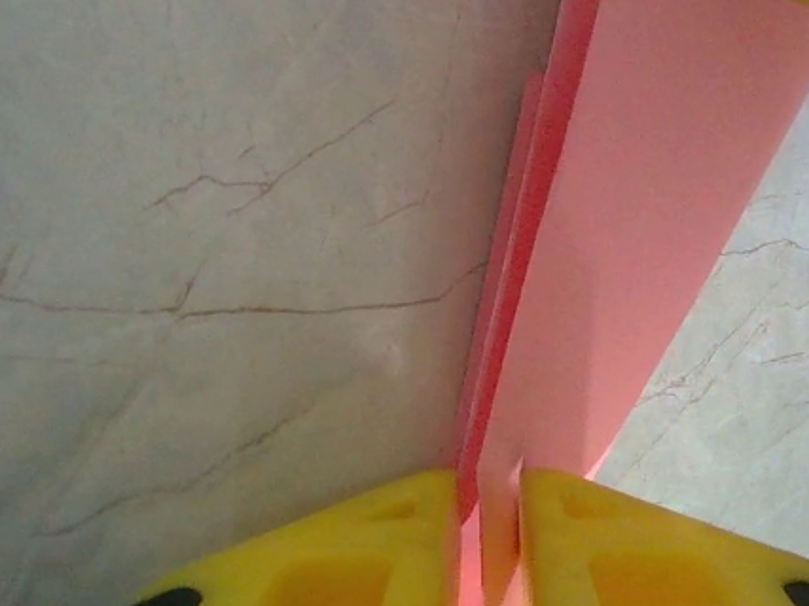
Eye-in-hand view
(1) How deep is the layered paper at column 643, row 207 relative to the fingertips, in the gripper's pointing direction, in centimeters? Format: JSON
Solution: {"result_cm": 2.8}
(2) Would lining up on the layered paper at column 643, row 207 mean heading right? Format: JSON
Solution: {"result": true}
